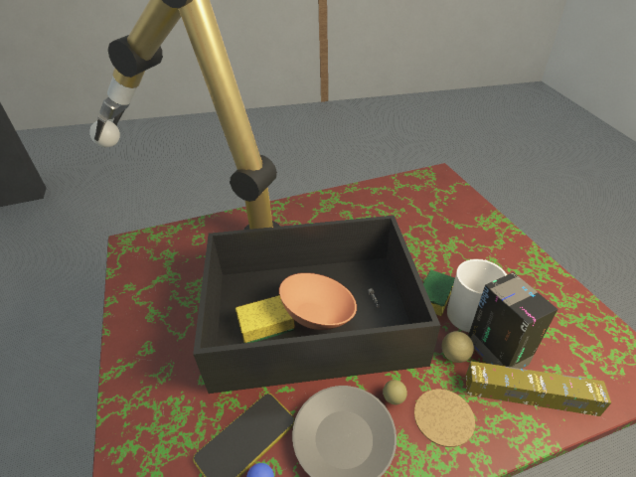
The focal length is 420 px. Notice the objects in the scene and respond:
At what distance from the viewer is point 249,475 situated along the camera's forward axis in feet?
1.979

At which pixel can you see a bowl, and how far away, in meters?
(317, 301), 0.872 meters

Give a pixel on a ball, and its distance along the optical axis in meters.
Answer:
[457,347], 0.739 meters

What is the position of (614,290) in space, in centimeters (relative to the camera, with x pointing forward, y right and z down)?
(195.2, 137.6, 24.2)

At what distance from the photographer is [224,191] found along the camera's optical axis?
267.7cm

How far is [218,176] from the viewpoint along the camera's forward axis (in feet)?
9.235

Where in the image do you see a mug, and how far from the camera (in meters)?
(466,297), 0.773 meters

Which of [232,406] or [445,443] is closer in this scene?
[445,443]

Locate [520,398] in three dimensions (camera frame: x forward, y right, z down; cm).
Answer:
(69.9, 33.6, 26.7)

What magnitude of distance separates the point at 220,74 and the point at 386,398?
0.645 meters

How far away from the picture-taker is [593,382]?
2.248 ft

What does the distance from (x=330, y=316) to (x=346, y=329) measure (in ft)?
0.133

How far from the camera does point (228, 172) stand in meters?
2.849

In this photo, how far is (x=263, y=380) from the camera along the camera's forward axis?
2.401ft

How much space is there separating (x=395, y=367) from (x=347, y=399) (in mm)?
108

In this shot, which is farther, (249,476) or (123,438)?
(123,438)

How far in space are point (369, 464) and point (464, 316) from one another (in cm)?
32.5

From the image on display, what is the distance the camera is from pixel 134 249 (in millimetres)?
1037

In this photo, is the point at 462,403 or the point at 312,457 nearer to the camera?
the point at 312,457

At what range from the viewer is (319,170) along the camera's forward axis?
283.3 centimetres
